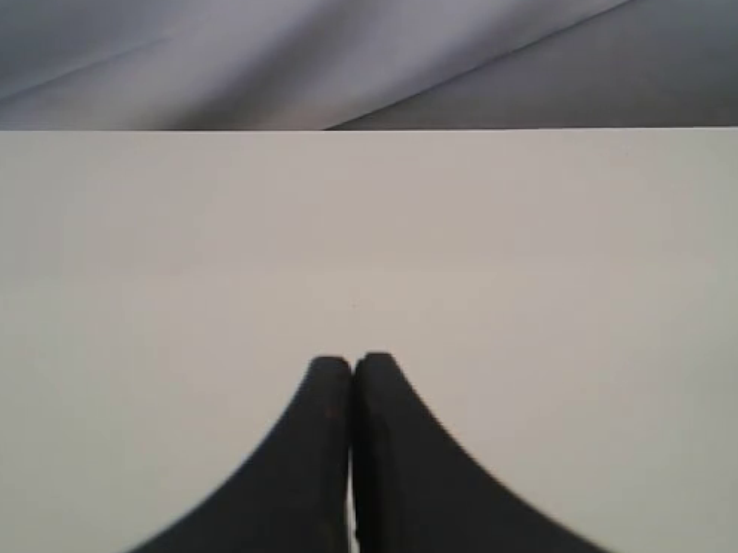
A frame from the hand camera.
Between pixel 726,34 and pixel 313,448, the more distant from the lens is pixel 726,34.
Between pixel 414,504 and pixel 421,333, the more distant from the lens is pixel 421,333.
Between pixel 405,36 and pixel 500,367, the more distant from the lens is pixel 405,36.
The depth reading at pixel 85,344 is 42.6 cm.
